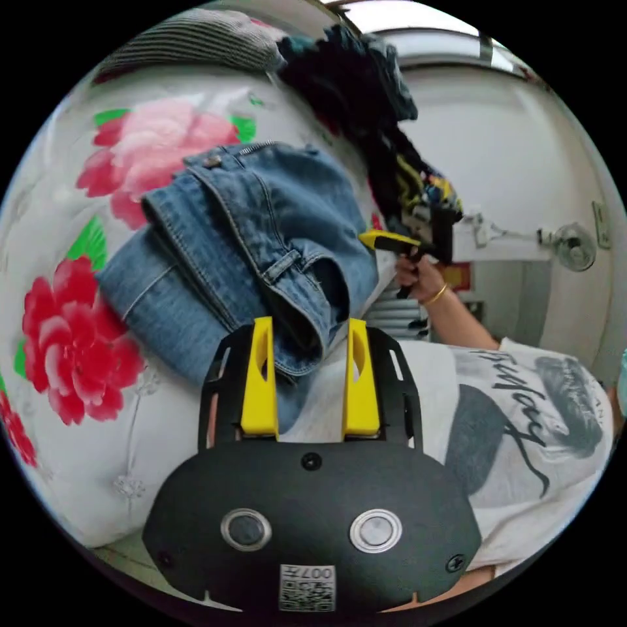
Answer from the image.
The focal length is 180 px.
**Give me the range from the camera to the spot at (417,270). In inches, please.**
12.0 inches.

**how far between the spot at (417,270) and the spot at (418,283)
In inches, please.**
1.1 inches.

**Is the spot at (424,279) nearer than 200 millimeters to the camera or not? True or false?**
False.

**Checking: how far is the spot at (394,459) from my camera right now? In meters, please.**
0.045 meters.

